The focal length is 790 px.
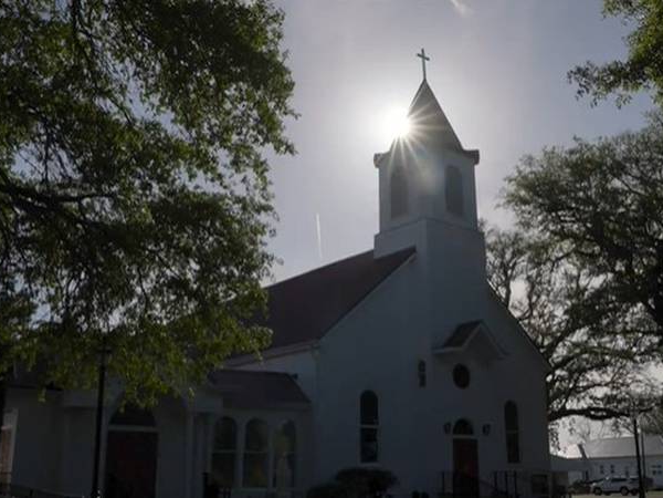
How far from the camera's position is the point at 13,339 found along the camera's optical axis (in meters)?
14.9

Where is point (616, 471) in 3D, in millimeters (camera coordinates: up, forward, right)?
(-21294, 75201, 27205)

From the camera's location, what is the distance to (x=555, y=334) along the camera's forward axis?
35.0 meters

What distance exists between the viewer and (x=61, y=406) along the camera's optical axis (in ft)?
68.2

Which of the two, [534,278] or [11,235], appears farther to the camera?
[534,278]

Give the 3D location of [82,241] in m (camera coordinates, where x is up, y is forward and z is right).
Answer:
(0.12, 13.41, -4.16)

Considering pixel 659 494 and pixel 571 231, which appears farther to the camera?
pixel 659 494

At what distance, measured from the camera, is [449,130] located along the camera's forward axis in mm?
31683

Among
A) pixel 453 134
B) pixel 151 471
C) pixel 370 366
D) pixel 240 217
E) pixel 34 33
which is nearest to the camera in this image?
pixel 34 33

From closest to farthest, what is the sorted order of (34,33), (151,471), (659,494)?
(34,33) < (151,471) < (659,494)

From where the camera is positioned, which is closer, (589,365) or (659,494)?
(589,365)

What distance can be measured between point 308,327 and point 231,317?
12.9 meters

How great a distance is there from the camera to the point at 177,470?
74.4 ft

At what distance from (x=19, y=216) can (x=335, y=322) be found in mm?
13834

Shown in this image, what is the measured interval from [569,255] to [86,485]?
59.0 ft

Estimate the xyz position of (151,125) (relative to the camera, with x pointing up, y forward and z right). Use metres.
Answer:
(2.18, 14.16, -3.17)

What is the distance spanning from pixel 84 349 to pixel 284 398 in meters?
11.0

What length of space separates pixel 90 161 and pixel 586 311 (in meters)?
17.5

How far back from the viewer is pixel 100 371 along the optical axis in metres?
15.0

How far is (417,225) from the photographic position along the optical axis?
2948 centimetres

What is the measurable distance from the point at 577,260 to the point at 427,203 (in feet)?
19.2

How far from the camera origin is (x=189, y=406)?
21.9 m

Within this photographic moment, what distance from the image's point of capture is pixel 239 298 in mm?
15225
